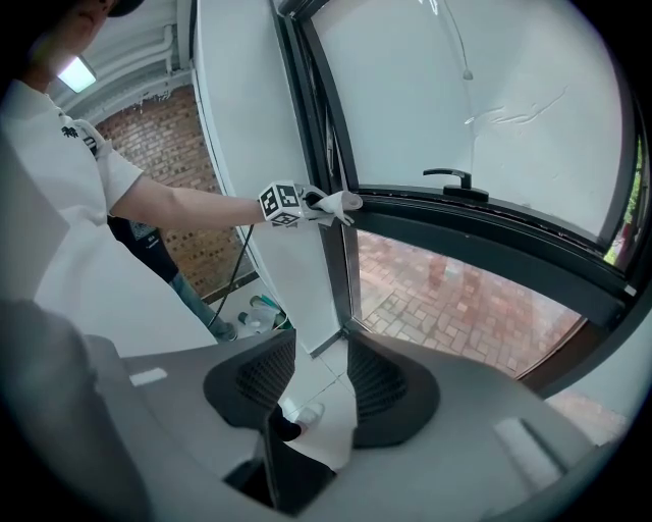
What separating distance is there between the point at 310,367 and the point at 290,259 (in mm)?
729

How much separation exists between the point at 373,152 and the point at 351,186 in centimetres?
13.9

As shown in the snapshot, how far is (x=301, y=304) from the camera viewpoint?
2.226 feet

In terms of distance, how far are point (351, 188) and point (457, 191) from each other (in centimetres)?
34.3

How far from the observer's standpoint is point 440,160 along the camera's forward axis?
0.28 m

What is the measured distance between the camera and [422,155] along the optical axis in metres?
0.31

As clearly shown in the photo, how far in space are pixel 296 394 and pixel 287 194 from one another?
1006mm

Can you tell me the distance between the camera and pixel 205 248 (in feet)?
4.28

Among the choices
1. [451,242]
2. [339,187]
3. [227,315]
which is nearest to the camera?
[451,242]

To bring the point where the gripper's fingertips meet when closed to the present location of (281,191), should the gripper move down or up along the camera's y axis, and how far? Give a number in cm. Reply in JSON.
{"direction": "up", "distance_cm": 19.6}

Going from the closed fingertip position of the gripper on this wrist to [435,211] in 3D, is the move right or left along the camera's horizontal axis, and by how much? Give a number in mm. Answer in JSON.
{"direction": "right", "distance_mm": 225}

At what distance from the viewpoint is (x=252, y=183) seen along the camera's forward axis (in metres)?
0.40

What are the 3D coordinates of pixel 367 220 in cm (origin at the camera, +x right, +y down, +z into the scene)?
(11.6, -10.7, 40.6)

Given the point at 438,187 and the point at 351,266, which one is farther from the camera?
the point at 351,266

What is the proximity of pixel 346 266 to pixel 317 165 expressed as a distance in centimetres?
46.1

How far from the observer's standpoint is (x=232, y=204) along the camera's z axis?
318 mm

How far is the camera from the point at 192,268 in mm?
1275

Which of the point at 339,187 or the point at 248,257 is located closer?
the point at 339,187

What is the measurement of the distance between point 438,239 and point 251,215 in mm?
427

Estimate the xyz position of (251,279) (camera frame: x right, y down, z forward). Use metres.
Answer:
(-0.868, 0.237, 1.704)

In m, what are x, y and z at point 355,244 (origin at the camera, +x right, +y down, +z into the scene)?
(0.141, -0.073, 0.710)

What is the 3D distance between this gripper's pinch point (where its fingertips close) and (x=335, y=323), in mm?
875

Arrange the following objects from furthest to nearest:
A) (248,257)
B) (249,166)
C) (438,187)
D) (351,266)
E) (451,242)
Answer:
(248,257) > (351,266) > (249,166) > (438,187) > (451,242)

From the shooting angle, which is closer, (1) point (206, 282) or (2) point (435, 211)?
(2) point (435, 211)

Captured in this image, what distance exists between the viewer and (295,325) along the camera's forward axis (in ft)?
2.32

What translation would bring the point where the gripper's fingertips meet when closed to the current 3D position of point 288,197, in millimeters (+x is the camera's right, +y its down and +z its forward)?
(-69, -186, 202)

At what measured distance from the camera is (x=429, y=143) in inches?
10.96
